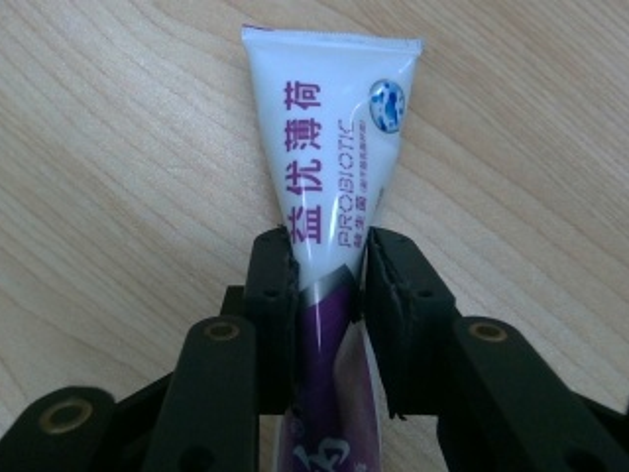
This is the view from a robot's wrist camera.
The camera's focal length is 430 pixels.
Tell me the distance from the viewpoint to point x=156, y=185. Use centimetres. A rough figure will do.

About 12 cm from the camera.

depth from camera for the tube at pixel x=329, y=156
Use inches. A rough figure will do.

Roughly 3 in.

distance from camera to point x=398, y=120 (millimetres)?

Close to 91 mm.

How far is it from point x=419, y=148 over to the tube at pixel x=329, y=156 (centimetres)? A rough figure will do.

It comes to 5 cm.

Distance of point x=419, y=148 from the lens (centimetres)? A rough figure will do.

About 12 cm.

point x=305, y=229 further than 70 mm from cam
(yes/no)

yes

